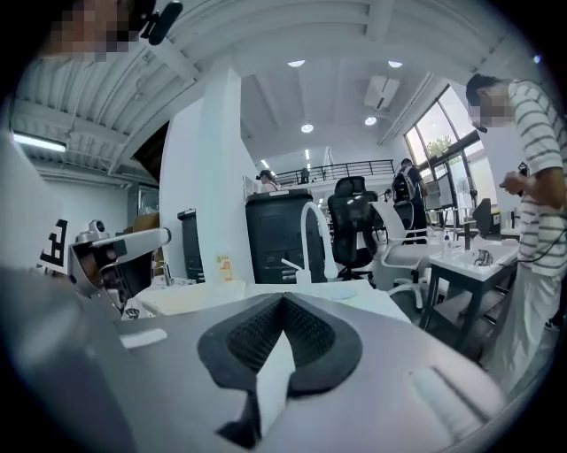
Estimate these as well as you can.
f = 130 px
the spot at 348,153 depth estimate = 5.70 meters
camera-to-spot at 163,255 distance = 1.12 meters
the spot at 287,199 camera depth = 0.94 meters
camera depth of the spot at 283,122 = 5.14 meters
the spot at 283,136 camera depth = 5.79 meters
measured depth of the spot at 179,165 = 1.28 meters
viewer distance to the spot at 277,228 = 0.94 meters
